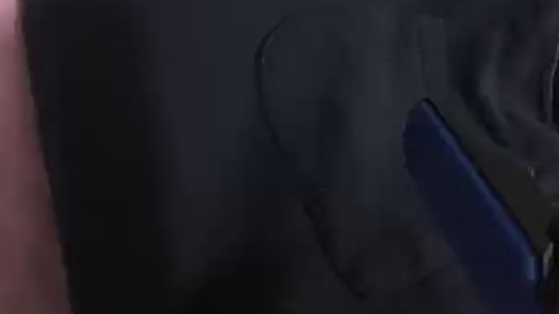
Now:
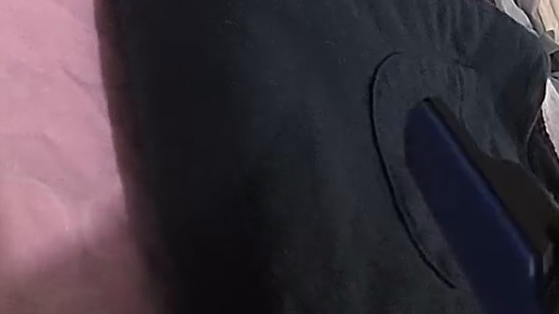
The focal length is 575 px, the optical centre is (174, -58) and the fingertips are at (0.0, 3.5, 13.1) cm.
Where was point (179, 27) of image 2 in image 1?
[80, 32]
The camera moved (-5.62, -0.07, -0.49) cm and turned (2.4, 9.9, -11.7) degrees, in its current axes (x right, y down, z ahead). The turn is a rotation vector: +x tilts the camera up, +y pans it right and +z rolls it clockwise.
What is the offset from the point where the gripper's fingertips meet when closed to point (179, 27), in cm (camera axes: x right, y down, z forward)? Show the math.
Match in image 1: (80, 32)
Lens distortion: small
Without the rotation = (80, 32) rotated by (-2.4, -9.9, 11.7) degrees = (-47, 29)
Shift in x = -47 - 179 = -226 px
Pixels from centre = -47 - 174 = -221 px
Depth = (focal length · move right - pixels from centre · move ahead) / shift = (575 · (-5.62) - (-221) · (-0.49)) / (-226) = (-3231.5 - 108.29) / (-226) = -3339.79 / (-226) = 14.8 cm
Right of the camera = (x - centre x) · depth / focal length = (179 - 174) · 14.8 / 575 = 0.1 cm
Down from the camera = (y - centre y) · depth / focal length = (27 - (-58)) · 14.8 / 575 = 2.2 cm
Offset = (right, down, depth) - fingertips = (0.1, 2.2, 14.8) - (0.0, 3.5, 13.1) = (0.1, -1.3, 1.7) cm
Would closing now pinch that exact spot? no
